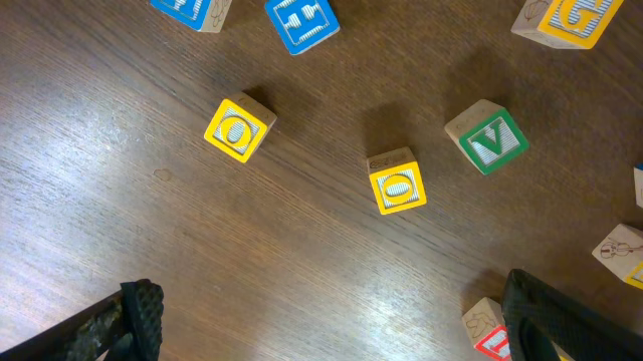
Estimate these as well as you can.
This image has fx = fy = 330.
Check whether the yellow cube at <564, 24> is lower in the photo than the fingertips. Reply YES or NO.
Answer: NO
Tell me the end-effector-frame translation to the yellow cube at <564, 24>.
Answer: 0.121 m right, 0.072 m up, 0.108 m forward
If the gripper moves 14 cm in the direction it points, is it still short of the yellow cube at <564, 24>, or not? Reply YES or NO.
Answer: NO
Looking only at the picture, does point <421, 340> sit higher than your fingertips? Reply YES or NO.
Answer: NO
